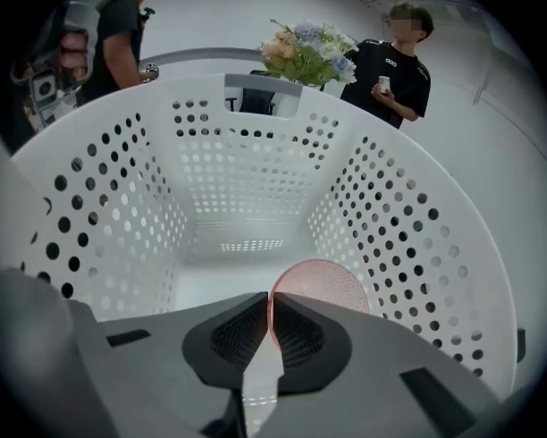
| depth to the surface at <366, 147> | 13 cm |
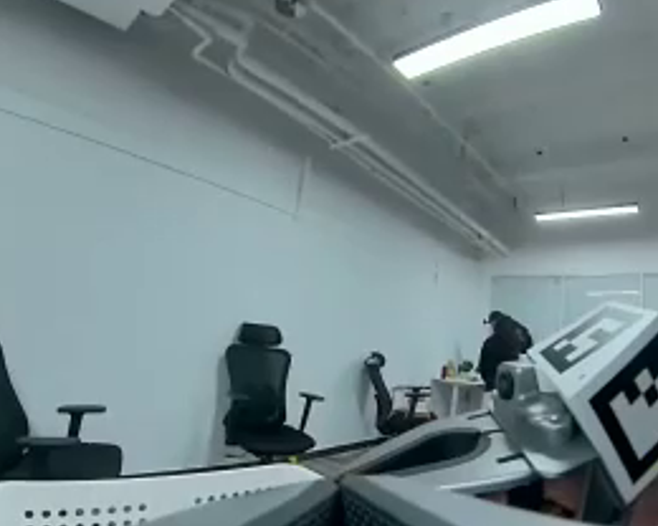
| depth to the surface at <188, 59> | 264 cm |
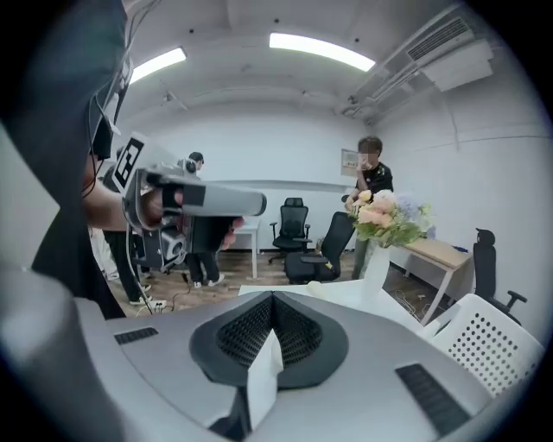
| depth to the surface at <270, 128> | 214 cm |
